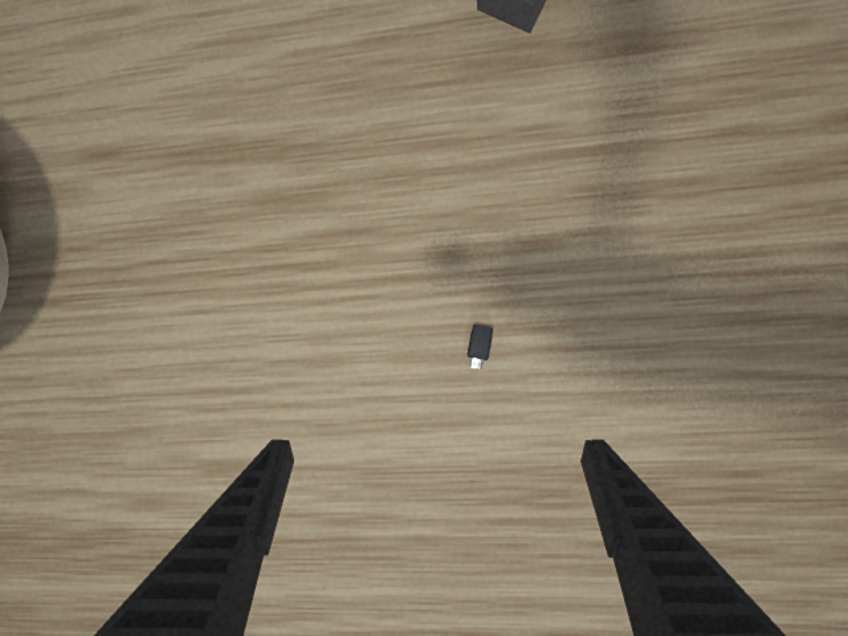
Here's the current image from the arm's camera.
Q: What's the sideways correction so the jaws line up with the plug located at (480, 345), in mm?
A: 31 right
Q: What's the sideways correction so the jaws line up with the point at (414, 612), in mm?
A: 12 left
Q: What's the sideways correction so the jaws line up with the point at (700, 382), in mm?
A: 173 right
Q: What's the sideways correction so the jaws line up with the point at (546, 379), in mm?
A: 77 right
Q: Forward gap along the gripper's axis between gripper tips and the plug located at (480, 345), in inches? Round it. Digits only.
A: 7
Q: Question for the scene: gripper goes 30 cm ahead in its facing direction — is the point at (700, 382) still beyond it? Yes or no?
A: No
